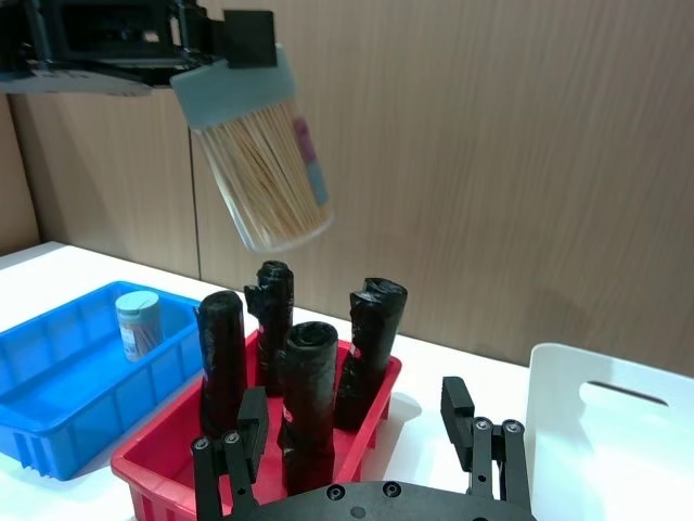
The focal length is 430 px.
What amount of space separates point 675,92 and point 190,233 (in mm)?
693

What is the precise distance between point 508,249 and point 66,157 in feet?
2.60

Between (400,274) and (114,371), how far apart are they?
39.7cm

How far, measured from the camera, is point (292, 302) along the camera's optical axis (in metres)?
0.47

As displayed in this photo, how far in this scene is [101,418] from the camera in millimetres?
402

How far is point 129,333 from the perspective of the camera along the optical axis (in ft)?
1.70

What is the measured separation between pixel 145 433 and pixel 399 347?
0.37 meters

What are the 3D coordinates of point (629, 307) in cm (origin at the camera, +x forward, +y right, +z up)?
(51.7, 34.7, -5.7)

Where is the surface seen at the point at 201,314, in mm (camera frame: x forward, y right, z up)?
(368, -124, -46)

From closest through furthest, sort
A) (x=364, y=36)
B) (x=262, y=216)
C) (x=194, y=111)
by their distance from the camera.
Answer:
(x=194, y=111), (x=262, y=216), (x=364, y=36)

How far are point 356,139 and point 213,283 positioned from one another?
14.70 inches

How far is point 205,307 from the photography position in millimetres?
367

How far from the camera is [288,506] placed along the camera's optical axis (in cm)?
10.5

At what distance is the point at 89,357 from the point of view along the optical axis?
54.4 centimetres

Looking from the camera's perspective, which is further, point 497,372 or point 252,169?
point 497,372

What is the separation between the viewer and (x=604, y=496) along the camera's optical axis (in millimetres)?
406

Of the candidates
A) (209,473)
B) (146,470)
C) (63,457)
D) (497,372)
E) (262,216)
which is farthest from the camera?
(497,372)

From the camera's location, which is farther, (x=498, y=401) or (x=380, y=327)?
(x=498, y=401)

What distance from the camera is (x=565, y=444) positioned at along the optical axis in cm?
45.8

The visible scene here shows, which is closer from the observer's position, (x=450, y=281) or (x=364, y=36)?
(x=364, y=36)

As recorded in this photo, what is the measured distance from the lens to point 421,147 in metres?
0.55

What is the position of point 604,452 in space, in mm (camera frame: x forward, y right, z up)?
(445, 273, -201)

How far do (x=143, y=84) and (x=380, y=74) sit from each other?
43.0 centimetres
